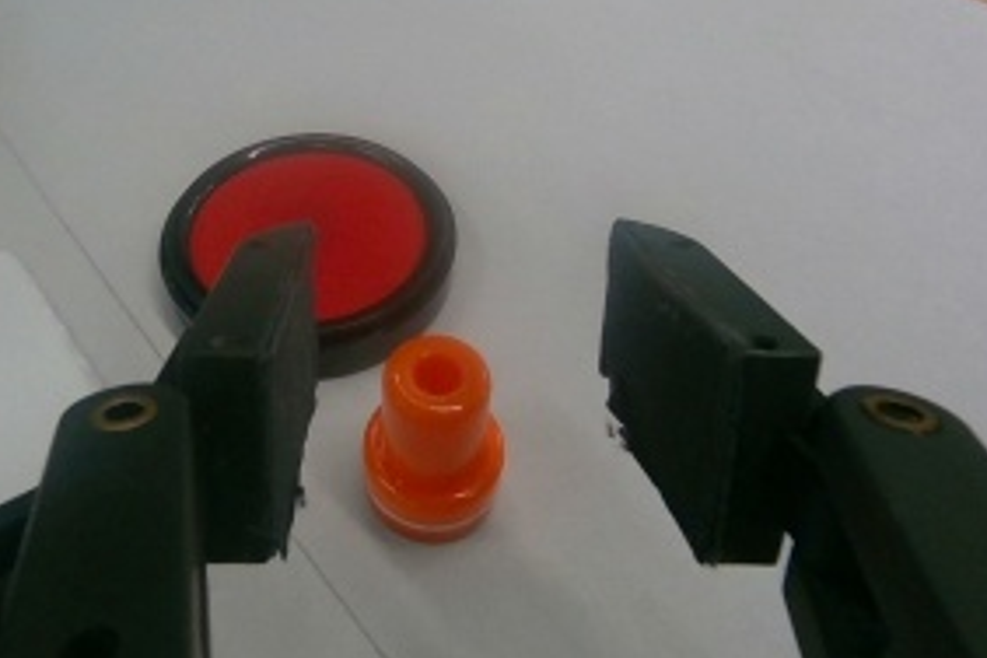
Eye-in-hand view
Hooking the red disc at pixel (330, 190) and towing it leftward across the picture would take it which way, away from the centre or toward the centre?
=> Away from the centre
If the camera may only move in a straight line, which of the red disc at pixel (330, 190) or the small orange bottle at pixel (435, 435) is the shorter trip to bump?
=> The small orange bottle
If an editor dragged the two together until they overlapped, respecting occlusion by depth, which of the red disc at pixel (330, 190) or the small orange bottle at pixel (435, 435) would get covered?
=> The red disc
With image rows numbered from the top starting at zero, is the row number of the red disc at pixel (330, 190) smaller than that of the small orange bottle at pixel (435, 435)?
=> Yes
